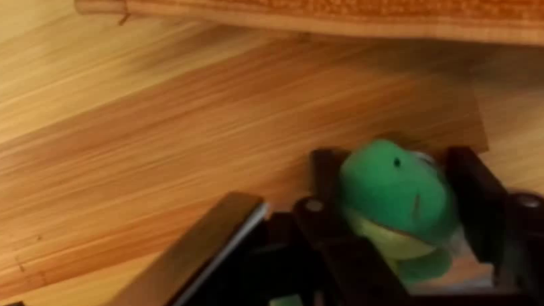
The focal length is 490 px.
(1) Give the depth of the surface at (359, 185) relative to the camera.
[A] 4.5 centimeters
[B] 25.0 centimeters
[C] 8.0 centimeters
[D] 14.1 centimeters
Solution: [D] 14.1 centimeters
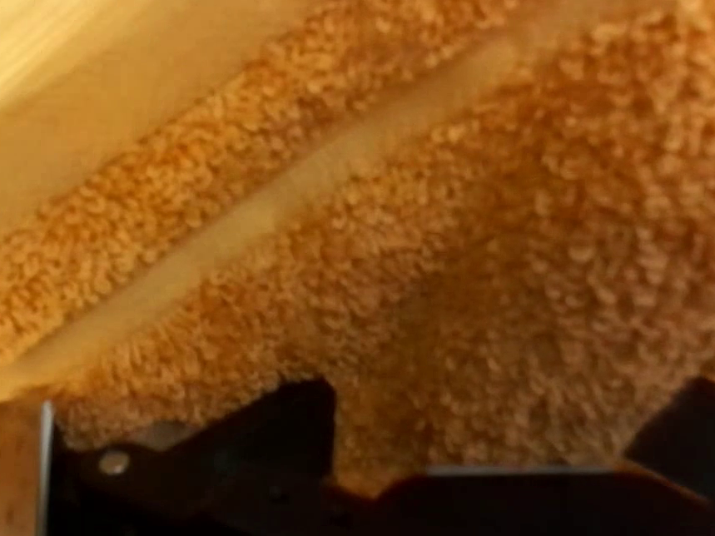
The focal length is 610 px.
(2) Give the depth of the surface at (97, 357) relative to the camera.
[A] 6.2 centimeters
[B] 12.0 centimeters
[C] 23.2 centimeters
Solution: [B] 12.0 centimeters
